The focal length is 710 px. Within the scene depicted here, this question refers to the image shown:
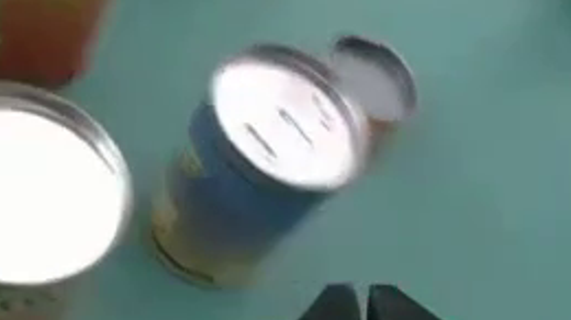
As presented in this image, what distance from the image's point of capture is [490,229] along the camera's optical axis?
0.435 meters

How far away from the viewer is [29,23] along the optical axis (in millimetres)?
300

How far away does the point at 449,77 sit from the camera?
494 mm

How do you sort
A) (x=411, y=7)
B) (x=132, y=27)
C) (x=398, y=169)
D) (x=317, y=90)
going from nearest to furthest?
1. (x=317, y=90)
2. (x=132, y=27)
3. (x=398, y=169)
4. (x=411, y=7)

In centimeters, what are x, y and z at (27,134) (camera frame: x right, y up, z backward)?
(-8.1, 0.8, -22.4)

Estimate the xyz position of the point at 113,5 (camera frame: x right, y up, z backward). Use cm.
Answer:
(-9.4, 8.4, -39.3)

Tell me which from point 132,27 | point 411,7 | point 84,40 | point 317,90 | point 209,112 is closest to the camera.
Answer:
point 209,112

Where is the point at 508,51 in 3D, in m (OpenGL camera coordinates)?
(0.170, 0.083, -0.544)

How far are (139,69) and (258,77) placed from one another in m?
0.117

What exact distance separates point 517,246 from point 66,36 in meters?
0.290

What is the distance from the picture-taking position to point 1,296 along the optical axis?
0.663 feet

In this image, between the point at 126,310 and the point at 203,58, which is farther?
the point at 203,58

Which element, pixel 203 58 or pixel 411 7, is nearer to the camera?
pixel 203 58

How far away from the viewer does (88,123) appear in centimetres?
23.3

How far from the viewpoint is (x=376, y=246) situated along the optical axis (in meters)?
0.387

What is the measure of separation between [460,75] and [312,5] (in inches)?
4.63

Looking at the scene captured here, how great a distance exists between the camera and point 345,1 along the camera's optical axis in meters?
0.487

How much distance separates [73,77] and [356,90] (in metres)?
0.153

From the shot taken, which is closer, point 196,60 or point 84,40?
point 84,40

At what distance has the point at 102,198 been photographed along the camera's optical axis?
0.223m

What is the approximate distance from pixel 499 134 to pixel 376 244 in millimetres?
152

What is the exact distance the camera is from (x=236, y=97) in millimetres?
271

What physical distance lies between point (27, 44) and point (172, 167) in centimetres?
8.3
